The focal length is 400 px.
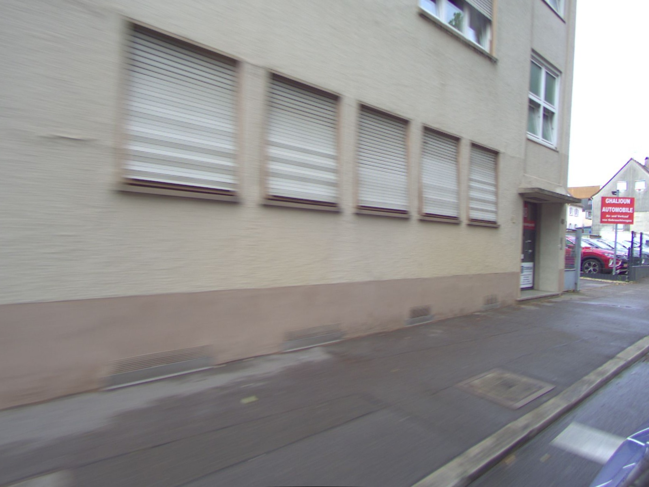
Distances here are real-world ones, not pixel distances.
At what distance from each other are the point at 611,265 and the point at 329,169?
1625 centimetres

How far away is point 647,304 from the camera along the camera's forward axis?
29.7 feet

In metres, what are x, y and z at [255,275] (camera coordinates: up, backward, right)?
(-0.34, -4.43, -0.76)

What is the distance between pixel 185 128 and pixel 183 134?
72mm

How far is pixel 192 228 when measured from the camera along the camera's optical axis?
3.95m

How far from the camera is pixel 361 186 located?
5.45m

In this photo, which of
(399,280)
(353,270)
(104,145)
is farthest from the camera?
(399,280)

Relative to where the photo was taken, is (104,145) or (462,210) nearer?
(104,145)

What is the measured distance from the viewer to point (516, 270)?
8626 millimetres

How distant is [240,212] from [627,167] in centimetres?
6953

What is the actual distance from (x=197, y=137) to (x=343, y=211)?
2089 millimetres

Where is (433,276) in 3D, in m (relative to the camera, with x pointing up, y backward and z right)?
(-0.53, -6.65, 1.79)

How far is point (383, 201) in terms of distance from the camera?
5733 mm

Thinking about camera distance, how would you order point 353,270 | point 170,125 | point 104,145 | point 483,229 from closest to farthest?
point 104,145 → point 170,125 → point 353,270 → point 483,229

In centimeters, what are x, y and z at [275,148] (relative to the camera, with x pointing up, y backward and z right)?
(103, -453, -56)

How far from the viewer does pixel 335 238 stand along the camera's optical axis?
204 inches

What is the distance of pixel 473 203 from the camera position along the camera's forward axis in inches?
290

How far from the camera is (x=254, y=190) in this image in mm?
4369

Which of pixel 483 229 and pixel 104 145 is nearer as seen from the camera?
pixel 104 145

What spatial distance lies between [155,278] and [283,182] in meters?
1.71

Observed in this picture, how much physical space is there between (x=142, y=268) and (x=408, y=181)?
4022 millimetres

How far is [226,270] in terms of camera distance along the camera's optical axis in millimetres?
4194

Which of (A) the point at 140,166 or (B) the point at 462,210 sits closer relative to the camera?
(A) the point at 140,166
